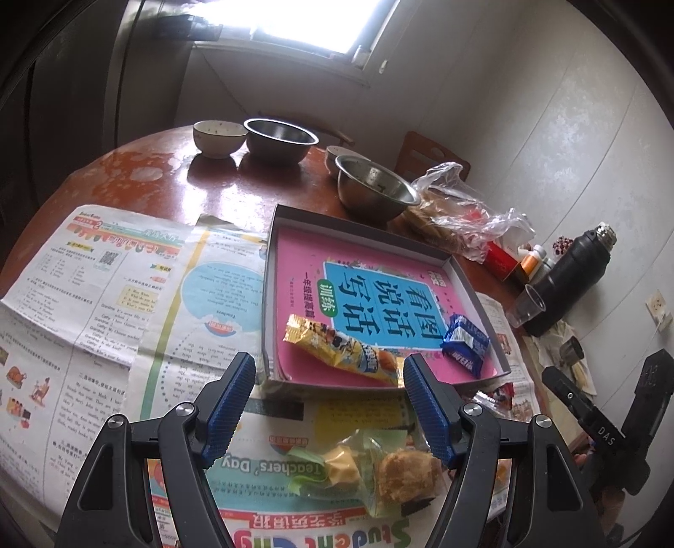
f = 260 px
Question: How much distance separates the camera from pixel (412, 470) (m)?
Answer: About 0.148 meters.

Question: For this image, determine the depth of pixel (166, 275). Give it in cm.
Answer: It's 22.8 centimeters away.

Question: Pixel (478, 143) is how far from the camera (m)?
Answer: Depth: 1.090 meters.

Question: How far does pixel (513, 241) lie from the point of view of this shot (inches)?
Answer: Somewhere near 20.0 inches.

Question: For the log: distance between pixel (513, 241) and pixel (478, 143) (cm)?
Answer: About 96.1 centimeters.

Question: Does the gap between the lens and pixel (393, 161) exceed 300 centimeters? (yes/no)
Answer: No.

